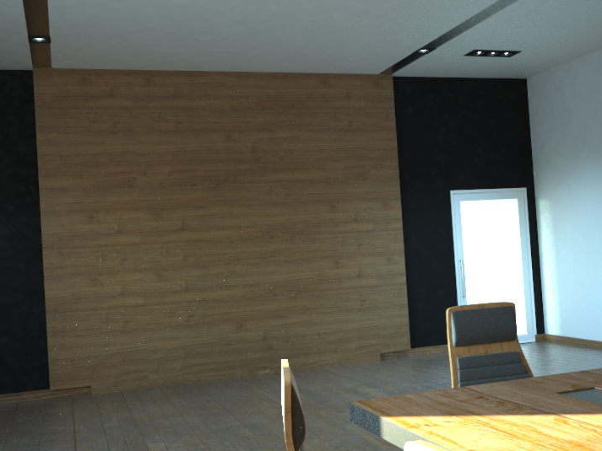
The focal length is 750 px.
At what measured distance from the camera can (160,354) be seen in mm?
8723

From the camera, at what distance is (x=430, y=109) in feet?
33.0

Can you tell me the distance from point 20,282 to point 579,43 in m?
7.01

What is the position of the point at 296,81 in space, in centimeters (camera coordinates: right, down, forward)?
(-5, -181, 941)

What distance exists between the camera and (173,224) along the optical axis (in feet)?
29.0

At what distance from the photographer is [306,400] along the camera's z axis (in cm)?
729

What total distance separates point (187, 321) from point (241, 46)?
10.6 ft

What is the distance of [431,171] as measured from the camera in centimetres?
1002

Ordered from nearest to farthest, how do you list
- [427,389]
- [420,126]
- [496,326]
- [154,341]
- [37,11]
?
[496,326], [37,11], [427,389], [154,341], [420,126]

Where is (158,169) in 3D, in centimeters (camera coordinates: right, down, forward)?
(-167, -65, 883)

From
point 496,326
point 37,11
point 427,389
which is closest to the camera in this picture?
point 496,326

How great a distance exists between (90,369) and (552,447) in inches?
276

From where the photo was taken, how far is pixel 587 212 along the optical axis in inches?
373

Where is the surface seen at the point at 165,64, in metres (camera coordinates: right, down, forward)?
(-1.56, -1.86, 8.66)

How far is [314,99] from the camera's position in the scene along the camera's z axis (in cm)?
947

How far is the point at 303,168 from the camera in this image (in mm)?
9370

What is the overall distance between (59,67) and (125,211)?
1.77m

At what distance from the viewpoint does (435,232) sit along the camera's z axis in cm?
999

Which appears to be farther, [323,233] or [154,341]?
[323,233]

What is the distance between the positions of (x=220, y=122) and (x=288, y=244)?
5.59 feet

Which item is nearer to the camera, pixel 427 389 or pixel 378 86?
pixel 427 389

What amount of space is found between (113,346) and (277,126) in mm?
3274

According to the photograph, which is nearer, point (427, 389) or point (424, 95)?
point (427, 389)
